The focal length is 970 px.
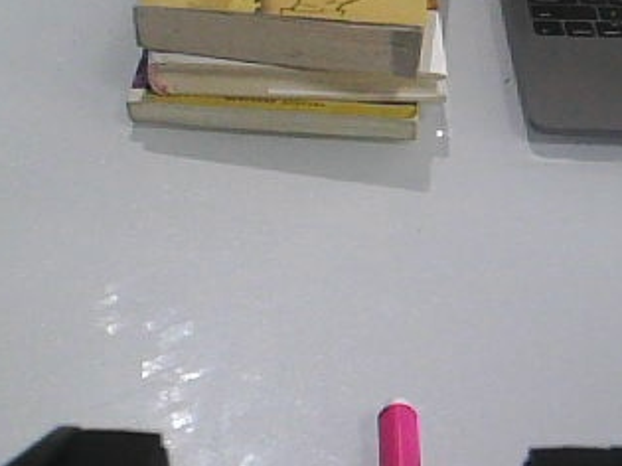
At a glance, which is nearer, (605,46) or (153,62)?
(153,62)

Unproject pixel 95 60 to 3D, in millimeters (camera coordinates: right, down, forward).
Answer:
(-123, -99, 570)

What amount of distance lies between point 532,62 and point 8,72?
29.8cm

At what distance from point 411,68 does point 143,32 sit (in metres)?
0.137

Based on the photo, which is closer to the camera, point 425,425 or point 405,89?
point 425,425

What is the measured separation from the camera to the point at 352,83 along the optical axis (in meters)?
0.510

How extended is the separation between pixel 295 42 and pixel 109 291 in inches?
6.17

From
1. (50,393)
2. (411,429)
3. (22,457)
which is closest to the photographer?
(22,457)

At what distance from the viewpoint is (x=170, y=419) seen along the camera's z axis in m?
0.386

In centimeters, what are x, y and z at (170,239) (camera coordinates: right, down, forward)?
(-6.6, 0.3, 46.2)

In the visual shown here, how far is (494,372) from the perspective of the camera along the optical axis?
1.332 ft

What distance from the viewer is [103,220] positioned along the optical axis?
471 millimetres

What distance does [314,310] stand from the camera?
0.431 m

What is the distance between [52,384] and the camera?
15.67 inches

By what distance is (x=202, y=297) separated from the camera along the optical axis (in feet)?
1.430

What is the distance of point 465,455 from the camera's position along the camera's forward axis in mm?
375

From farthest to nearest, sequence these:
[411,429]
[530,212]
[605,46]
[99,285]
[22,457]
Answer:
[605,46] → [530,212] → [99,285] → [411,429] → [22,457]

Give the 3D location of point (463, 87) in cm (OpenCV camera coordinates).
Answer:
(8.8, -8.4, 56.0)

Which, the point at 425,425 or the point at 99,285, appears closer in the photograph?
the point at 425,425

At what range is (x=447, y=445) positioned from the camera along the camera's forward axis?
379mm

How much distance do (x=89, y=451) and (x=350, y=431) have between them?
283 mm

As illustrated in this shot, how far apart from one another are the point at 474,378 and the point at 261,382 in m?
0.090

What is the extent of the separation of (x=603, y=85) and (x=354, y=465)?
29.0 centimetres
